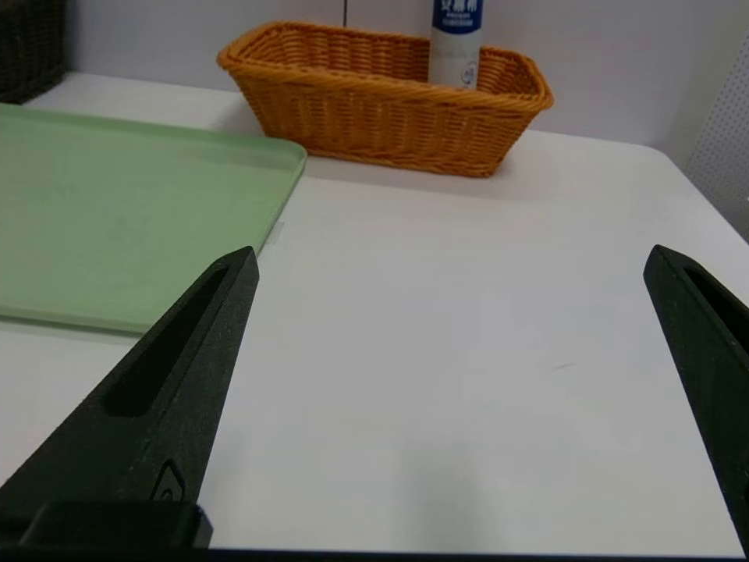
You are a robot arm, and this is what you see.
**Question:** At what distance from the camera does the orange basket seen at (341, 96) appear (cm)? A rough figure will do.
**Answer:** 43

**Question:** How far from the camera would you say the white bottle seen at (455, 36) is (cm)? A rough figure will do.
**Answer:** 47

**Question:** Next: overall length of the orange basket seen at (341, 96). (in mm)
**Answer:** 254

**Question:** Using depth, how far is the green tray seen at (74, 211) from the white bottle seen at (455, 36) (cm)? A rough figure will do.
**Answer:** 35

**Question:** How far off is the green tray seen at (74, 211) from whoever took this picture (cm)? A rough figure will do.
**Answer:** 36

